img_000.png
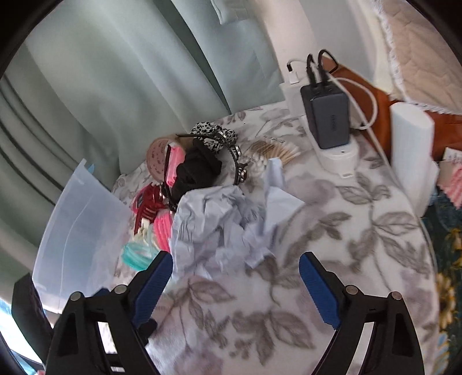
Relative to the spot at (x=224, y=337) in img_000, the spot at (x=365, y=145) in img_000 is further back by 4.5cm.
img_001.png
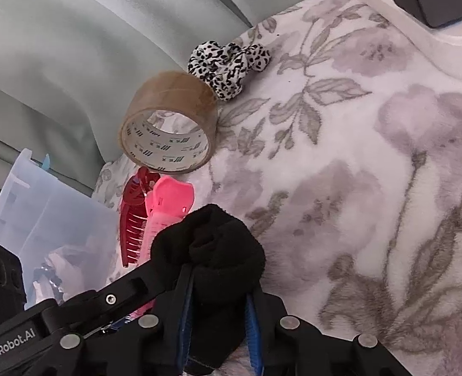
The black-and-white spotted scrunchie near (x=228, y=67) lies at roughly 21.3cm from the camera.
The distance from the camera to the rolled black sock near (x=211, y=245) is 11.3cm.
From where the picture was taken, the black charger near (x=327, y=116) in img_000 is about 14.1cm away.
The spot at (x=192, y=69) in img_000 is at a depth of 25.0cm.
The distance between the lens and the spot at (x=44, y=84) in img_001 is 32.1cm.
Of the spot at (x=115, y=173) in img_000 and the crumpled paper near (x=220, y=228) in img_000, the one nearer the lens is the crumpled paper near (x=220, y=228) in img_000.
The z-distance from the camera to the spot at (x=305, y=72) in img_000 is 27.5cm.
